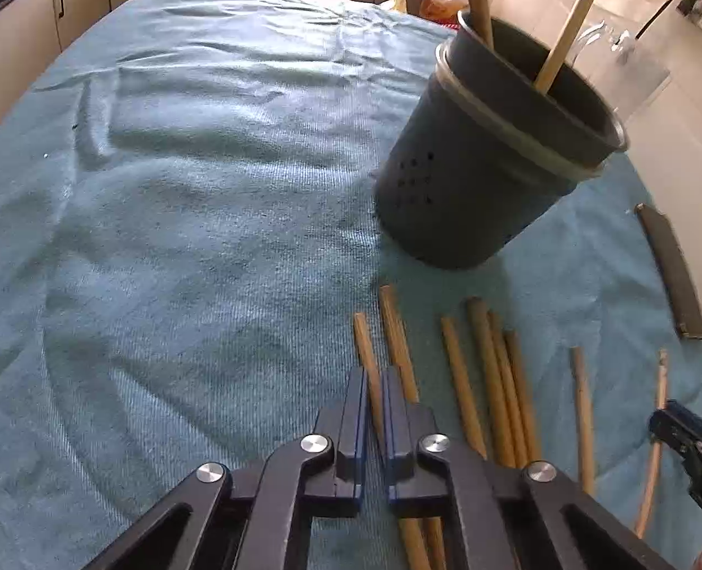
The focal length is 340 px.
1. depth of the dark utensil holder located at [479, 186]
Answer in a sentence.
In this image, the depth of the dark utensil holder located at [479, 186] is roughly 11.5 centimetres.
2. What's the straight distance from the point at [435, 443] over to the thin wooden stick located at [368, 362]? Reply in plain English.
Straight-line distance, the point at [435, 443] to the thin wooden stick located at [368, 362]: 6.0 centimetres.
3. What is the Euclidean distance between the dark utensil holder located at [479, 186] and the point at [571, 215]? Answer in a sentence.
The actual distance between the dark utensil holder located at [479, 186] and the point at [571, 215] is close to 16.5 centimetres.
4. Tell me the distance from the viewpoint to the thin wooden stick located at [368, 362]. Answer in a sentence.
The z-distance from the camera to the thin wooden stick located at [368, 362] is 13.4 centimetres.
